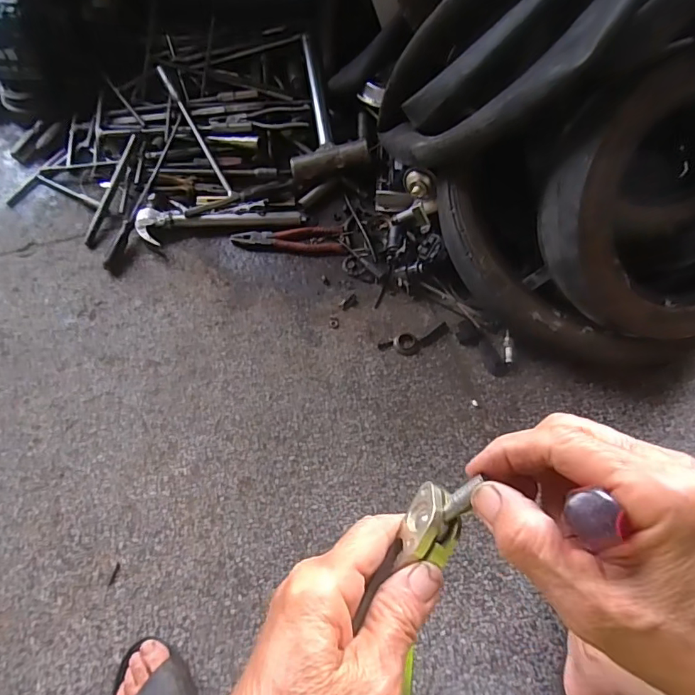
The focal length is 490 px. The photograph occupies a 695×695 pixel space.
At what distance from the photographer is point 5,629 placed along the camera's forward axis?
60.5cm

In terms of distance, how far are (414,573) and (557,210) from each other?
0.555 meters

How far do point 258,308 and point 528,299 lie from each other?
427 mm

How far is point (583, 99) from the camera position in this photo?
24.76 inches

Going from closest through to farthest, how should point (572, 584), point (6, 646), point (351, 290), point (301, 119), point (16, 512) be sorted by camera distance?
point (572, 584), point (6, 646), point (16, 512), point (351, 290), point (301, 119)

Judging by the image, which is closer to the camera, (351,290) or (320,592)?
(320,592)

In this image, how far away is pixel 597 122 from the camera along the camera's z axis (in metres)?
0.586

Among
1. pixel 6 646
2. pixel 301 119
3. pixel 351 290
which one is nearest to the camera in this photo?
pixel 6 646

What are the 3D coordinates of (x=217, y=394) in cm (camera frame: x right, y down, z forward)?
(-19.8, 7.2, 74.9)

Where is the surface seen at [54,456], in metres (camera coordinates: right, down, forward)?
(-0.420, 0.156, 0.702)

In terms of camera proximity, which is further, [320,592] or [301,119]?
[301,119]

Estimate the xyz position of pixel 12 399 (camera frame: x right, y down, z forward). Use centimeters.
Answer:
(-50.3, 7.8, 73.7)

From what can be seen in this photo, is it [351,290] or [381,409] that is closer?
[381,409]

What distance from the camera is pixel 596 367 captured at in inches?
30.51

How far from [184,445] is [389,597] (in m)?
0.572

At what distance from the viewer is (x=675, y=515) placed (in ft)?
0.537

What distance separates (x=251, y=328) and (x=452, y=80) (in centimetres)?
46.8

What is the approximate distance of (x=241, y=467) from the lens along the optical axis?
2.299ft

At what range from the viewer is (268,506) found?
2.211ft

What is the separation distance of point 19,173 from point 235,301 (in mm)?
531

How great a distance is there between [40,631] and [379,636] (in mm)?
620

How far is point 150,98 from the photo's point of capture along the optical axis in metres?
0.992

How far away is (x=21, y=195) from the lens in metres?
0.928
